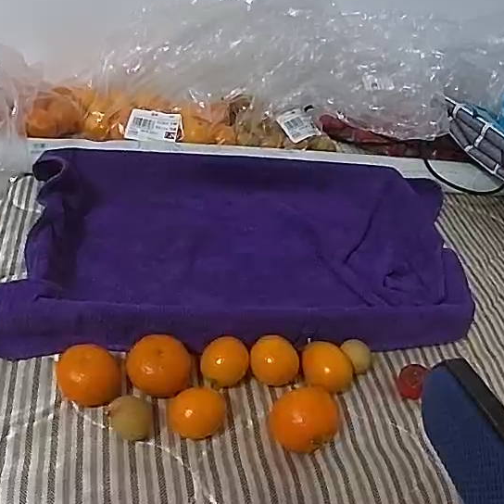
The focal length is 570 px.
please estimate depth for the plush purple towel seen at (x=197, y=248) The plush purple towel seen at (x=197, y=248) sits about 0.479m away.
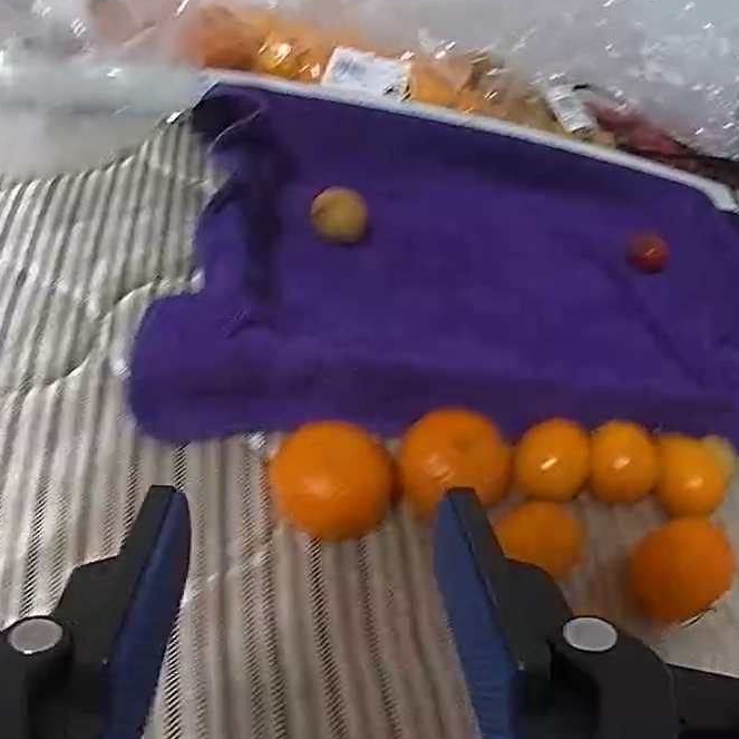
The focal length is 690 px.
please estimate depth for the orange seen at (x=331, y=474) The orange seen at (x=331, y=474) sits about 0.218m away.
